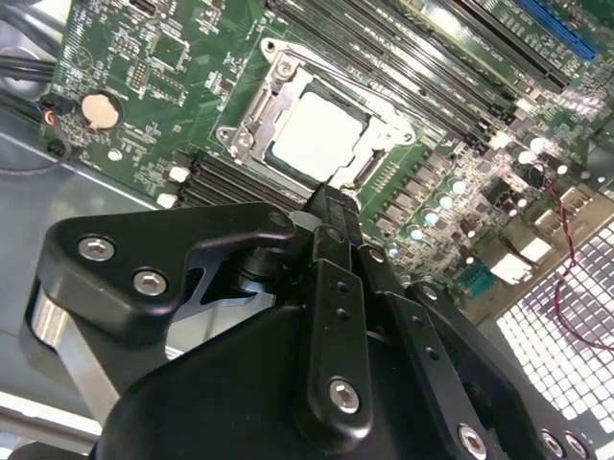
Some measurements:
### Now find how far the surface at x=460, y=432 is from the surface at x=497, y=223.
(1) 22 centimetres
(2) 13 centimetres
1

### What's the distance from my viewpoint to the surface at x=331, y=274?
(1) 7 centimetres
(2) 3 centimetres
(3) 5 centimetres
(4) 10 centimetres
4

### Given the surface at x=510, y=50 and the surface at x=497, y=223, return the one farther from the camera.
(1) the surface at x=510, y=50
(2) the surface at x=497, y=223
2

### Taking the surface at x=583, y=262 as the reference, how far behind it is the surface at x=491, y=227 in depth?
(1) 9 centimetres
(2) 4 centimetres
2

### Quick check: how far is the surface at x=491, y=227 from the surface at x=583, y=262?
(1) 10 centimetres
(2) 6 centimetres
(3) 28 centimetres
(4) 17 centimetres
2

